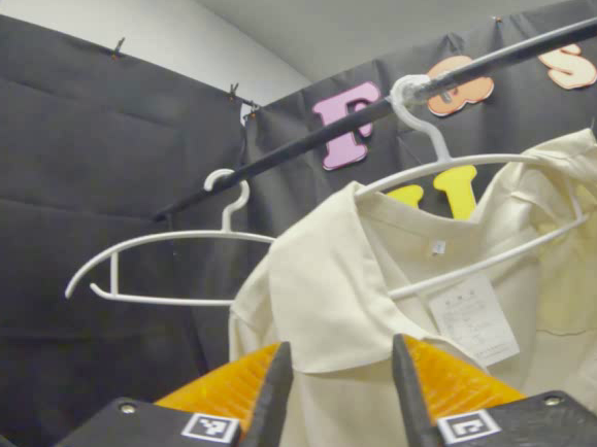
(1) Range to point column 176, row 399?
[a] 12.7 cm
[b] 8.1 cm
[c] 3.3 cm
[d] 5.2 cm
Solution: b
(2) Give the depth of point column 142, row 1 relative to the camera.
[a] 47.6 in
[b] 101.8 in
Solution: a
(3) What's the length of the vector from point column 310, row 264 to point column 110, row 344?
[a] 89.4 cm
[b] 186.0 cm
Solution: a
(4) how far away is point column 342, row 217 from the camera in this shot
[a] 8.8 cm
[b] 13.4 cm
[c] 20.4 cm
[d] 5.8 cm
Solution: c
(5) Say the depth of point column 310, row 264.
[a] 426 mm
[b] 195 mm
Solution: b
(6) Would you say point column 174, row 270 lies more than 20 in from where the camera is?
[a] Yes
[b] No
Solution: a
